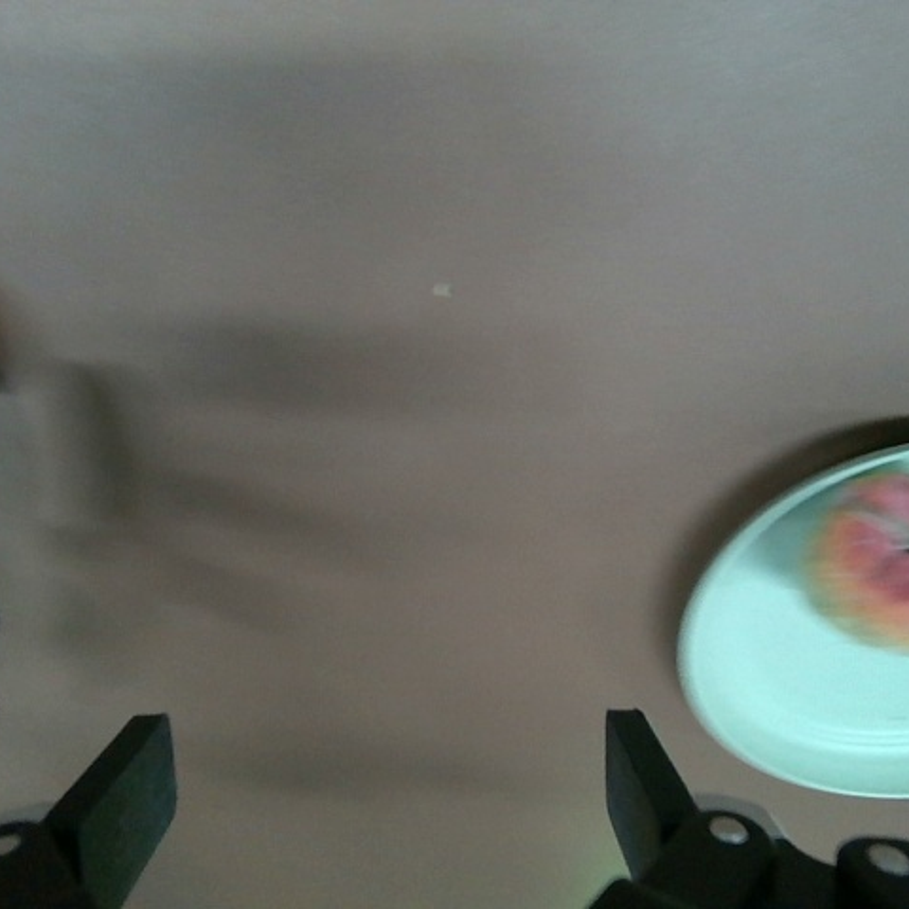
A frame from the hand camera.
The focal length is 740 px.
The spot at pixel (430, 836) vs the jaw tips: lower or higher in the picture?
Lower.
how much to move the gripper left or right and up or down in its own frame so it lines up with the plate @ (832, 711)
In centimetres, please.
Right 22.8 centimetres and down 10.5 centimetres.
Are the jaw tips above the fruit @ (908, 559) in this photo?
No.
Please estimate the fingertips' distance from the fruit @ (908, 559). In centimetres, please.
23.9 centimetres.
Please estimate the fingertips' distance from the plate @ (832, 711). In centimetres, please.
33.4 centimetres.
